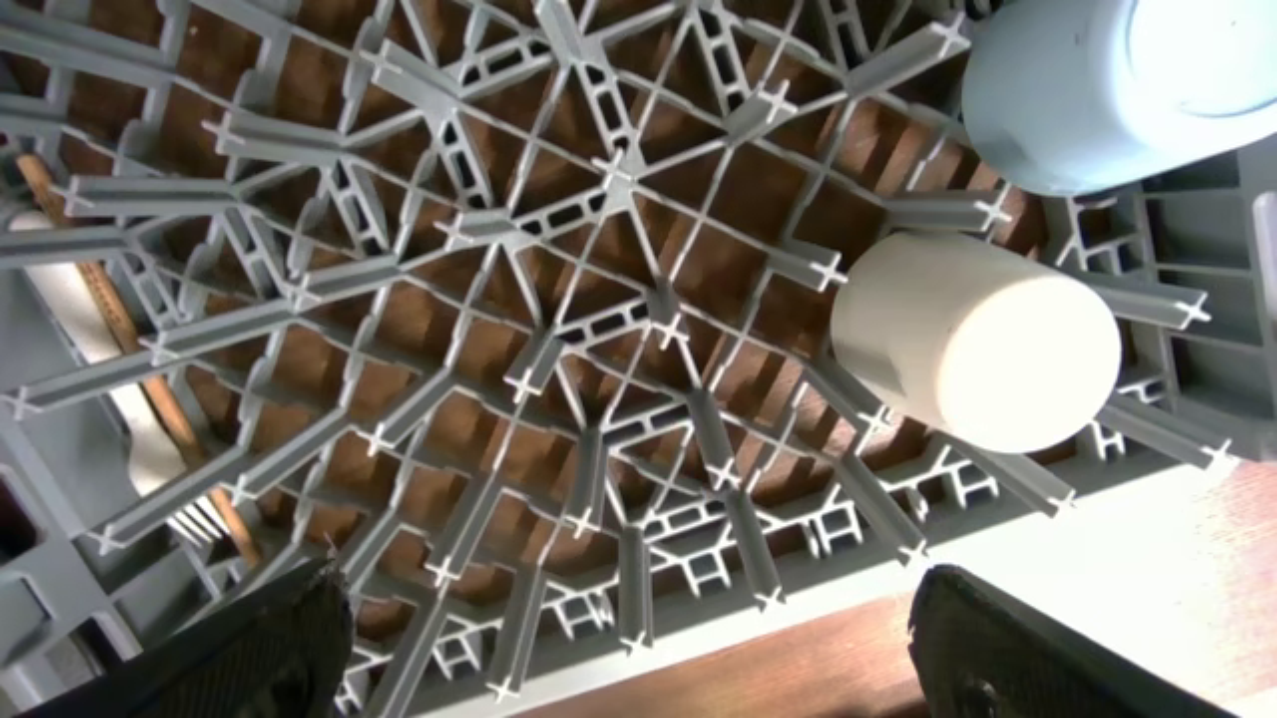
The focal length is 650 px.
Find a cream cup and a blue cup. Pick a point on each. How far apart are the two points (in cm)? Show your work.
Cream cup: pixel (976, 342), depth ≈ 19.4 cm
Blue cup: pixel (1118, 80), depth ≈ 15.8 cm
Gap across the image ≈ 6.6 cm
Depth gap = 19.4 - 15.8 = 3.6 cm
Distance = √(gap across the image² + depth gap²) = √(6.6² + 3.6²) = 7.5 cm
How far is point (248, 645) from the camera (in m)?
0.07
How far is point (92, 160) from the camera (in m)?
0.28
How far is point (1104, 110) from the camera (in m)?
0.17
